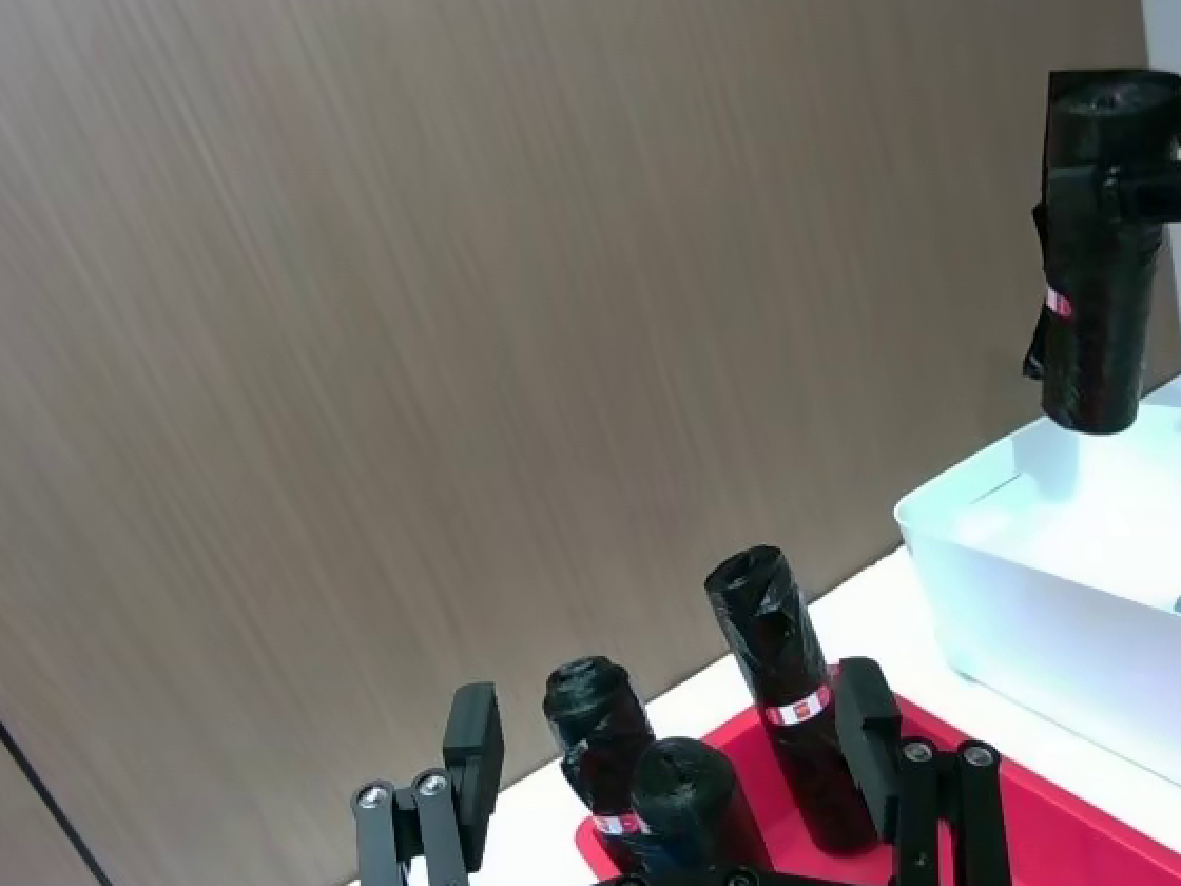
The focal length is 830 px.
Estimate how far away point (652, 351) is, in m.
0.579
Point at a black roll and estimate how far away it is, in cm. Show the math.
Location: (753, 593)
Endpoints: (738, 555), (856, 849)
Span in the image = √((856 − 738)² + (849 − 555)²) = 317 px
Real span ≈ 16.2 cm
Depth = focal length × real span ÷ span in the image = 830 × 16.2 ÷ 317 = 42.4 cm
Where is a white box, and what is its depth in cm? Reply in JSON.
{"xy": [1059, 543], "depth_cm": 58.3}
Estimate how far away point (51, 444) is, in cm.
43.3
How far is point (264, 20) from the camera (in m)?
0.452
